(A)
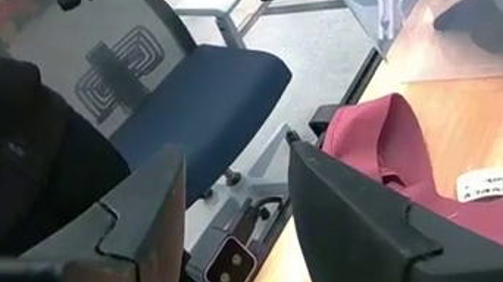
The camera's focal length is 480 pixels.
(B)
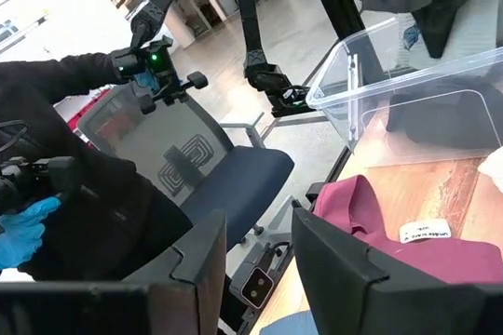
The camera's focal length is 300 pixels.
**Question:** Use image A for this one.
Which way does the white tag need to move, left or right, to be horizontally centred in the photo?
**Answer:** left

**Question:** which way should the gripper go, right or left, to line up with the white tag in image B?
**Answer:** right

